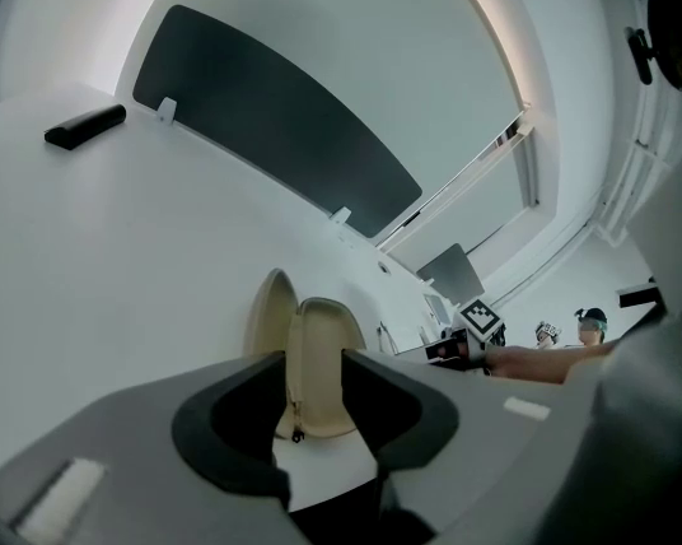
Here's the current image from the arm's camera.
Given the point at (370, 346) and the point at (182, 246), the farther one from the lens is the point at (370, 346).
Between the point at (206, 268) and the point at (448, 350), the more distant from the lens is the point at (448, 350).
The distance from the point at (370, 346) to the point at (448, 350) is 5 in.
The z-distance from the camera to the point at (210, 341) is 6 in.
Seen from the camera, the point at (233, 182) lies at a depth of 13 in.
The estimated depth of the point at (218, 232) from the camera is 9 in.
